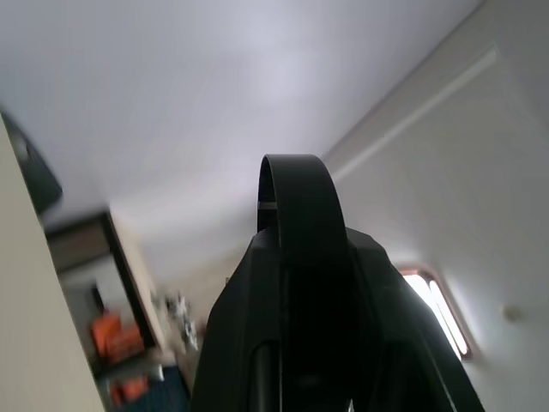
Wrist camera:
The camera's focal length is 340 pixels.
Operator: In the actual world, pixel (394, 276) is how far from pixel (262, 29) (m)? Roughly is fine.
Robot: 0.91
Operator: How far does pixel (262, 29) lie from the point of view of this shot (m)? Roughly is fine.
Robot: 0.84
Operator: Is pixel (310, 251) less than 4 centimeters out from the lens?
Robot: No
